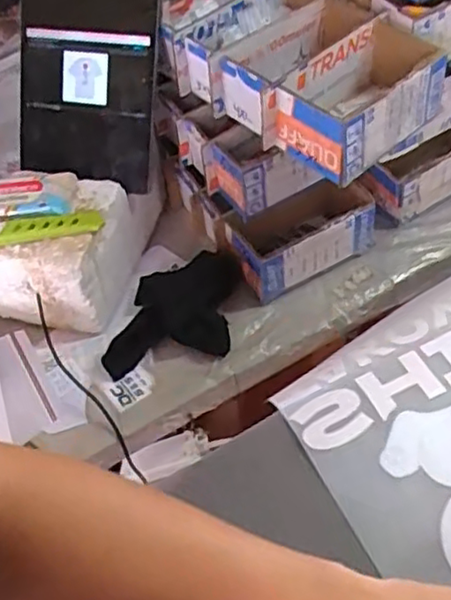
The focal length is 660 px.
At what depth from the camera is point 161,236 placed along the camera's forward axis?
2.874ft

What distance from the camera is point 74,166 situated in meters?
0.74

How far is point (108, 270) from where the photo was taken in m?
0.73

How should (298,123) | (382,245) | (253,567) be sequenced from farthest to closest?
(382,245), (298,123), (253,567)

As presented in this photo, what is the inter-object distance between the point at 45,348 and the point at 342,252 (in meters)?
0.35

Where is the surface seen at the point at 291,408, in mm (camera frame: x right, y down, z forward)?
(52, 85, 519)

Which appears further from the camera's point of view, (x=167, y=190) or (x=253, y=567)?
(x=167, y=190)

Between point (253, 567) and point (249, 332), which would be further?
point (249, 332)

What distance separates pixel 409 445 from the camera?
1.601 ft

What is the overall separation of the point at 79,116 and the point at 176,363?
29.9 cm

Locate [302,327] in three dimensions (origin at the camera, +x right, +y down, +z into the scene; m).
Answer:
(0.085, 0.031, 0.728)

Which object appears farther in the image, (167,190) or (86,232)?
(167,190)

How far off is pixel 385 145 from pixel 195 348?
282 millimetres

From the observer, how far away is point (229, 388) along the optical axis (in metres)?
0.70

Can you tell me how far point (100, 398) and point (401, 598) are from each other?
1.329 feet

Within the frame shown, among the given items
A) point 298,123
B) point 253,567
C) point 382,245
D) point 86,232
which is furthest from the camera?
point 382,245

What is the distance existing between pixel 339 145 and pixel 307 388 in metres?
0.23

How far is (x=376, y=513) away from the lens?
1.511ft

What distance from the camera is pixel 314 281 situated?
2.518 ft

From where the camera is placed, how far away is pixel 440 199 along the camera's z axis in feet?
2.69

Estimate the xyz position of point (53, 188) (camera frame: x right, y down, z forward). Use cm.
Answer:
(-19.0, -12.4, 74.2)

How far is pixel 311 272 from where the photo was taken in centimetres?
75.2

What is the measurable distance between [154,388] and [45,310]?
0.490ft
